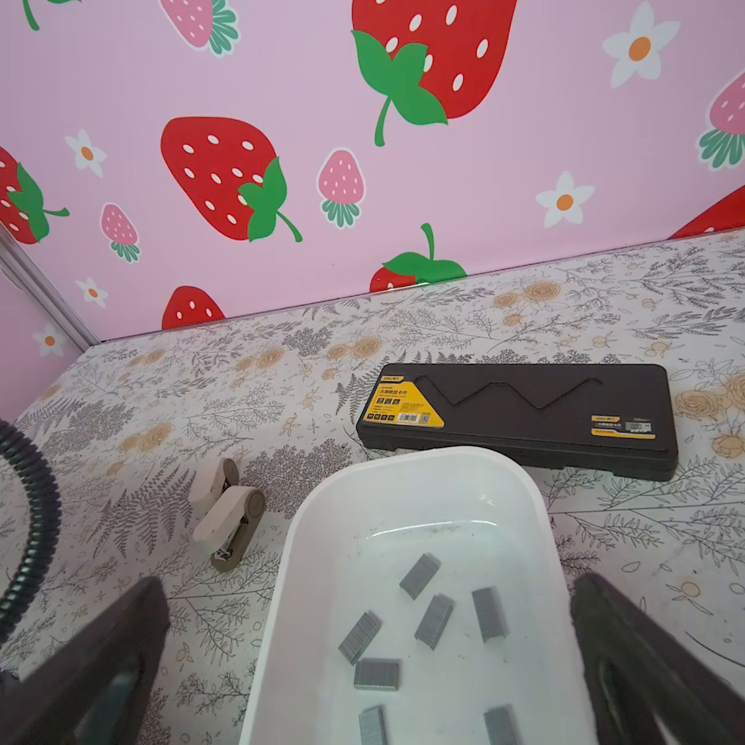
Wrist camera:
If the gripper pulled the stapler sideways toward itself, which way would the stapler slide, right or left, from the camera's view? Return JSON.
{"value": "right"}
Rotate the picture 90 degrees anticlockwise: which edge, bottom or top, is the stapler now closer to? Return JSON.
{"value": "bottom"}
